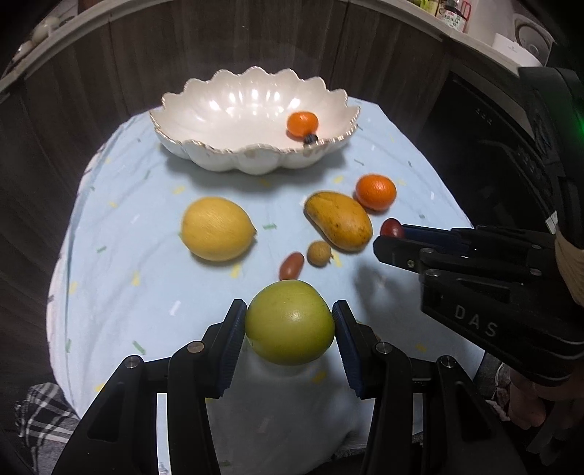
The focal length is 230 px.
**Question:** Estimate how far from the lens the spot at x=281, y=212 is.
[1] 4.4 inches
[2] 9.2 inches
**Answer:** [2]

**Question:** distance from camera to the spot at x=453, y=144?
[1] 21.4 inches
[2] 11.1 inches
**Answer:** [1]

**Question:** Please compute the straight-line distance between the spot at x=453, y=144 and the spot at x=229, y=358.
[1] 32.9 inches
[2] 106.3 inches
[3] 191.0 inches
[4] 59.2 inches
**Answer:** [1]

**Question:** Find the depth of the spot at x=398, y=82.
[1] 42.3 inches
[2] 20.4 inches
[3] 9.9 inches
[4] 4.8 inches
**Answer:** [2]

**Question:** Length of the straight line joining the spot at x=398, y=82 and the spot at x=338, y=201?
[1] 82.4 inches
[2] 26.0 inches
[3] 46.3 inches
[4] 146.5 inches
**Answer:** [2]

